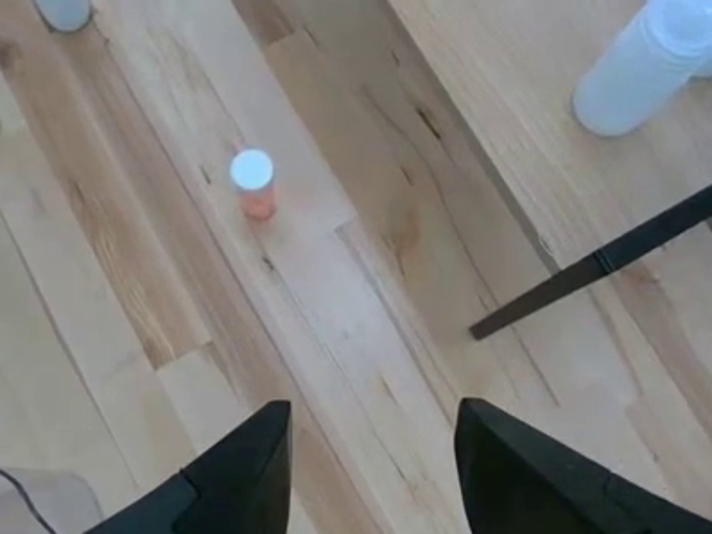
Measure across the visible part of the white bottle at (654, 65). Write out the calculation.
Physical size ≈ 3.2 cm
Edges: (621, 33), (679, 89)
Size in pixels = √((679 - 621)² + (89 - 33)²) = 81 px
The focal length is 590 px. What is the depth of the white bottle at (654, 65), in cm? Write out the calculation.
Distance from the camera = focal length × physical size / size in pixels = 590 × 3.2 / 81 = 23.3 cm
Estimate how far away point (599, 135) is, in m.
0.27
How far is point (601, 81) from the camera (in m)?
0.25
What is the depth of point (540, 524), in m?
0.07
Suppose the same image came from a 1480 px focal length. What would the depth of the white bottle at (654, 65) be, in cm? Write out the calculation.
Distance from the camera = focal length × physical size / size in pixels = 1480 × 3.2 / 81 = 58.5 cm
